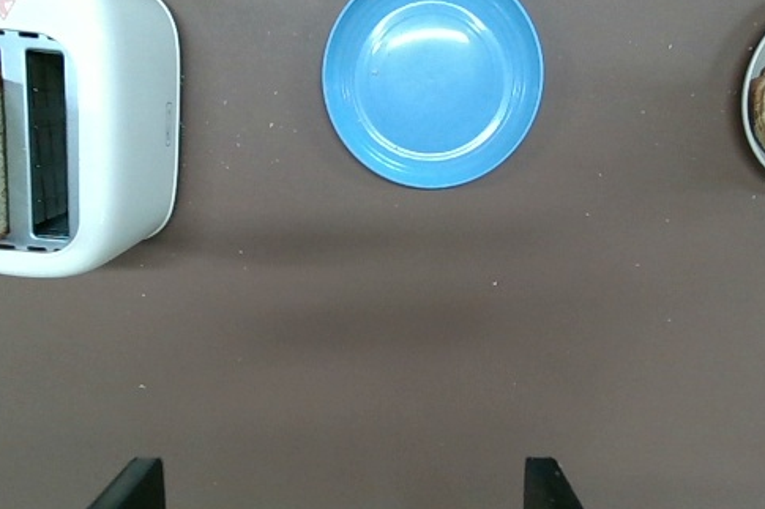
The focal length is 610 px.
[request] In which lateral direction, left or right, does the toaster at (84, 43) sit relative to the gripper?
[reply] left
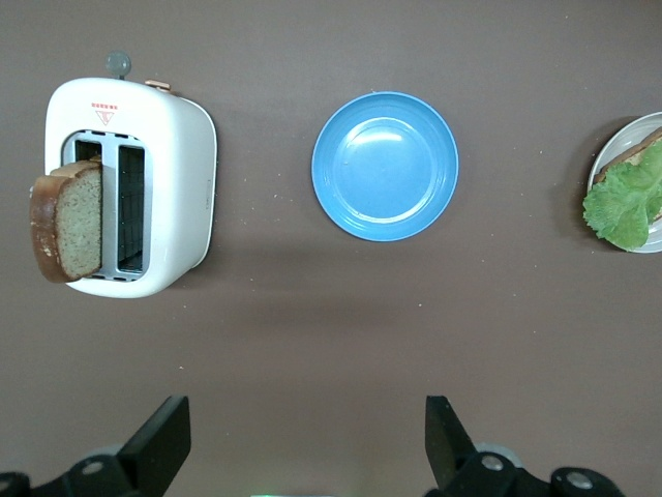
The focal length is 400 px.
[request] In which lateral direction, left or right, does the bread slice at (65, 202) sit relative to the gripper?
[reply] left
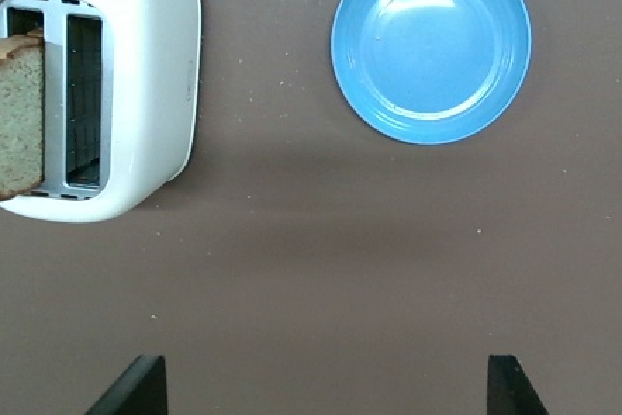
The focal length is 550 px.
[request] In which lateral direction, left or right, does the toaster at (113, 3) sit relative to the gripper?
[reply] left
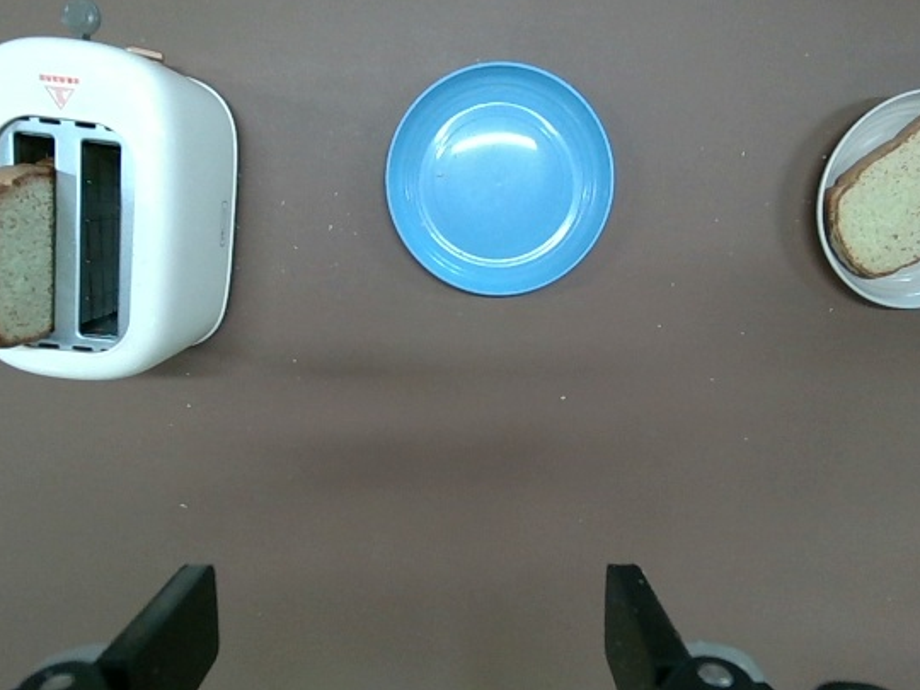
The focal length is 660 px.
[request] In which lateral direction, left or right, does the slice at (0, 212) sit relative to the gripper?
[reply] left
